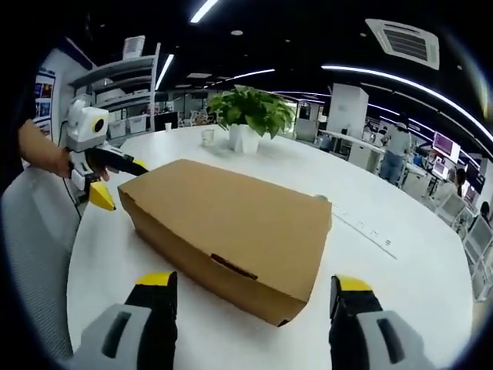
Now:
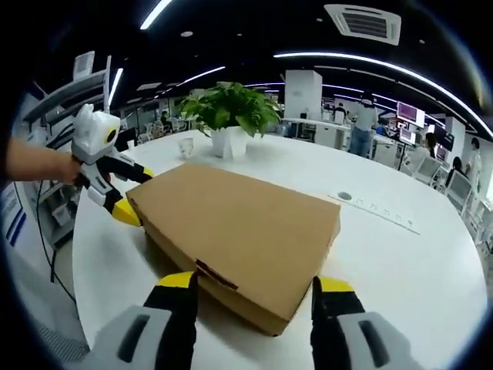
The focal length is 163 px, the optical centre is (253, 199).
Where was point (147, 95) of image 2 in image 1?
[197, 83]
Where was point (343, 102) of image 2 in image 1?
[388, 125]
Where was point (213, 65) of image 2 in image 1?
[263, 67]
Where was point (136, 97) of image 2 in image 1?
[186, 83]
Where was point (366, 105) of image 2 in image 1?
[400, 128]
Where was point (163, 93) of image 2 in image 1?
[213, 85]
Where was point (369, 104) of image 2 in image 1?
[403, 128]
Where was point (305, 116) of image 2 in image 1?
[346, 131]
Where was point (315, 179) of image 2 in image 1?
[302, 180]
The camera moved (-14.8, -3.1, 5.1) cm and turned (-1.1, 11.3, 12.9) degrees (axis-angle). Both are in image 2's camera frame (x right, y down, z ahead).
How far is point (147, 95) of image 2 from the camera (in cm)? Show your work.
Same point in image 1: (197, 83)
Lens distortion: too large to triangulate
Estimated depth ≈ 442.3 cm
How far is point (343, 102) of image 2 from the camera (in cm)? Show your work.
Same point in image 1: (388, 125)
Lens distortion: too large to triangulate
Estimated depth ≈ 479.2 cm
